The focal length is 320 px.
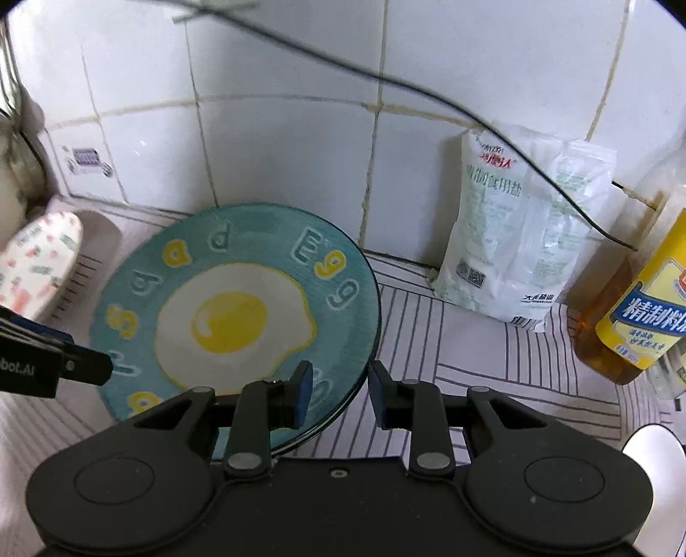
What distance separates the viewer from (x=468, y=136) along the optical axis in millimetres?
169

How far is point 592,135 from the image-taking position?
0.475 ft

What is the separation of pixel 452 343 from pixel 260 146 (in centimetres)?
21.7

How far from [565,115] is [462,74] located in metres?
0.074

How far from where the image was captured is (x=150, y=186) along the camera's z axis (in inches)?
11.75

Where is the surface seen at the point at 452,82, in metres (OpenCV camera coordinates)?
(0.071, -0.134, 0.159)

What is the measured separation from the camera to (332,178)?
0.800ft

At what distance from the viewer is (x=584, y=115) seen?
0.450 feet

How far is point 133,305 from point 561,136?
32.4 centimetres

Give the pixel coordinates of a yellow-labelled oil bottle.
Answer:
(643, 309)

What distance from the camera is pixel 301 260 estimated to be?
9.31 inches

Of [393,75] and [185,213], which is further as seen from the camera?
[185,213]

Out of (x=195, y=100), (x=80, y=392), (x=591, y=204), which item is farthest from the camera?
(x=195, y=100)

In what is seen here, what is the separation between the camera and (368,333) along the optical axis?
0.588ft

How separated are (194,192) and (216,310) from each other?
152mm

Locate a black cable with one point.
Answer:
[394, 81]

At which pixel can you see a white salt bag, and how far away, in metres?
(515, 232), 0.174 metres

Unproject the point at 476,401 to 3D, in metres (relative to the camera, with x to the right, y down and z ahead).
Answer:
(0.039, 0.030, 0.082)

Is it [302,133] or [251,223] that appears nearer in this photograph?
[302,133]

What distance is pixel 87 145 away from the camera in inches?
10.50
